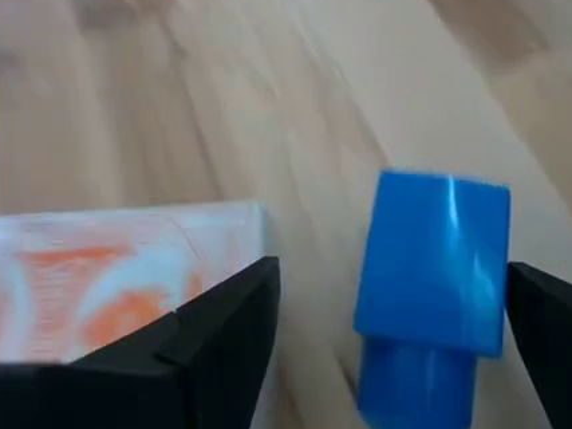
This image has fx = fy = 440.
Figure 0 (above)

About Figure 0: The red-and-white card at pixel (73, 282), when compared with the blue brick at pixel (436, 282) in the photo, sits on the left.
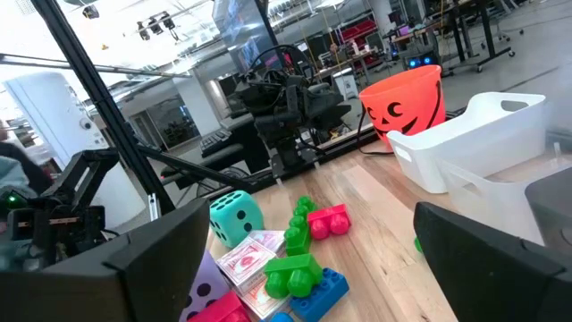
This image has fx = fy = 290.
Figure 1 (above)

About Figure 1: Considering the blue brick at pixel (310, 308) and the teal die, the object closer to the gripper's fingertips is the blue brick.
